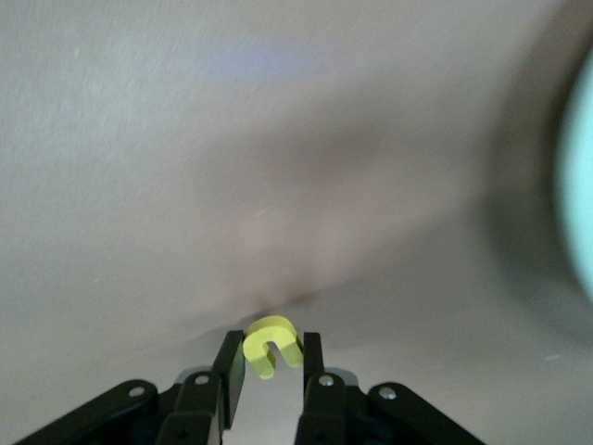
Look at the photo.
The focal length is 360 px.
Give an estimate of the distance between the surface at 200,397 and the surface at 522,205. In cm, please. Return JSON.
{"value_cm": 14.9}
What distance is the surface at 200,397 from the camera at, in cm? Return JSON.
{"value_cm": 10.9}
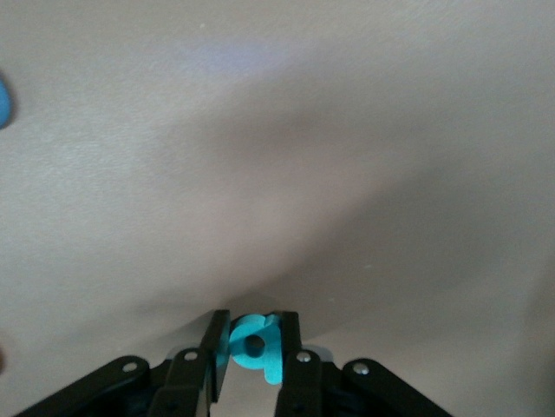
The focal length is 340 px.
Give an estimate of the distance between the surface at 331,367 and the surface at 368,95. In cm, please. Return JSON.
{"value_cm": 11.0}
What distance is the surface at 331,367 from the camera at, in cm? Return JSON.
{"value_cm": 12.0}
